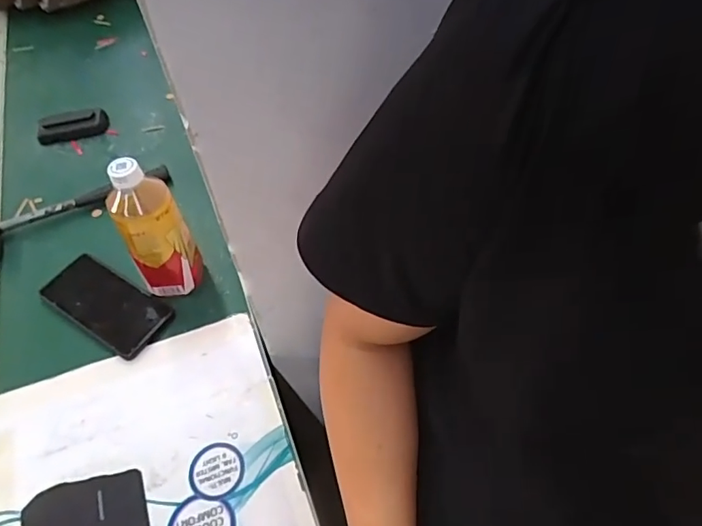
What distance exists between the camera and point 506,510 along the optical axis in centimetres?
33.1

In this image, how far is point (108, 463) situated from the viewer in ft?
1.705

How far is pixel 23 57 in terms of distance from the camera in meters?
0.953

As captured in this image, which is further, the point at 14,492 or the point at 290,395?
the point at 290,395

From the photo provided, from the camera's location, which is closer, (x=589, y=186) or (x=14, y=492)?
(x=589, y=186)

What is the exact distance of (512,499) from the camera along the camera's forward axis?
0.324 metres

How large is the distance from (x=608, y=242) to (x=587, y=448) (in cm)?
11.4

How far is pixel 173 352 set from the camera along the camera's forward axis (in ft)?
1.934

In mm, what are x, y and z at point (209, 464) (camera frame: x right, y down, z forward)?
(-145, 206, 515)

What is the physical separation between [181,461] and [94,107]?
1.997ft

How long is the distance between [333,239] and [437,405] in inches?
5.41

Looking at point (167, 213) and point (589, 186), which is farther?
point (167, 213)

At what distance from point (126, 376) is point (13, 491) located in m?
0.150

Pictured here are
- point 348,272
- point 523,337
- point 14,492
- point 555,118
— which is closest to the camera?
point 555,118

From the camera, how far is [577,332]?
266mm

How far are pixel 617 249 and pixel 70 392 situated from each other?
0.561 meters

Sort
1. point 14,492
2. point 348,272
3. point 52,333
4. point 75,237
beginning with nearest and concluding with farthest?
point 348,272, point 14,492, point 52,333, point 75,237

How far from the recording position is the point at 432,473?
0.370 m

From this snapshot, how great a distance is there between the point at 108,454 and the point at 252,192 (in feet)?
1.114

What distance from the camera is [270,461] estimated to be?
20.38 inches

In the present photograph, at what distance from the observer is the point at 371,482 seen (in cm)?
39.3

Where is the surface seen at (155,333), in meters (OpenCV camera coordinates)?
(-0.234, 0.085, 0.606)

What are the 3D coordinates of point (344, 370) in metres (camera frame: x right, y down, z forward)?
(-0.006, 0.084, 0.396)
